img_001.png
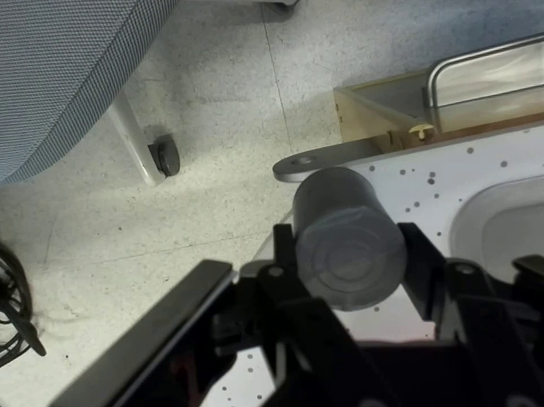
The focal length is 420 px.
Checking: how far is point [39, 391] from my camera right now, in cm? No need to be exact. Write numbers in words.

ninety-nine centimetres

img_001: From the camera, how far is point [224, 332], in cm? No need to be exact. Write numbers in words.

eleven centimetres

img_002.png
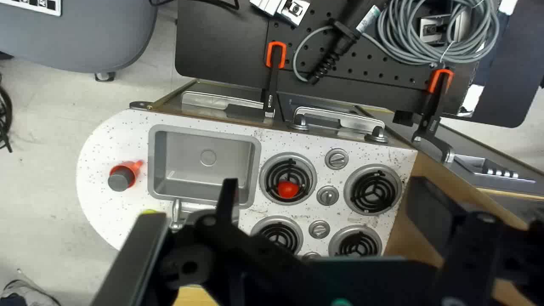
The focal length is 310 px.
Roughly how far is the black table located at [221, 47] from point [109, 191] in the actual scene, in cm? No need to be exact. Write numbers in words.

forty-seven centimetres

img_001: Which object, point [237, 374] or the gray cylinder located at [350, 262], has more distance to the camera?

point [237, 374]

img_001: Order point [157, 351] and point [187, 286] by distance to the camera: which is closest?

point [157, 351]

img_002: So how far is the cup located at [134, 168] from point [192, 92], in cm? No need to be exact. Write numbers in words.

twenty-three centimetres

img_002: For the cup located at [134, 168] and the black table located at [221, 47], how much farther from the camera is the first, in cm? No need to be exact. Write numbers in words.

nineteen centimetres

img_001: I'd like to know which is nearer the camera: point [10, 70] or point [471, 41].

point [10, 70]

